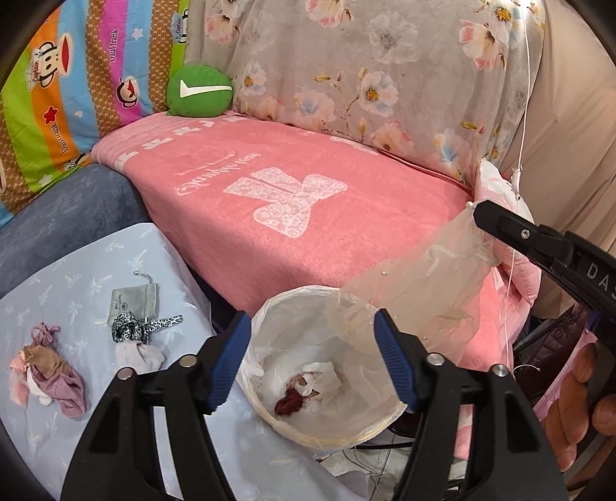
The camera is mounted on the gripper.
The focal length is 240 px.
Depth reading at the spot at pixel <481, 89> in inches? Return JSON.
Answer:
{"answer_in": 19.9}
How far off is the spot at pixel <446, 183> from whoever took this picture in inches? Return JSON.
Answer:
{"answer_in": 30.5}
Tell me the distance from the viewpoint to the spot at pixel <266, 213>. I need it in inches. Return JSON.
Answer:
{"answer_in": 17.7}
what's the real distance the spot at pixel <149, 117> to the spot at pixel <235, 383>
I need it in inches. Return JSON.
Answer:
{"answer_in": 45.9}
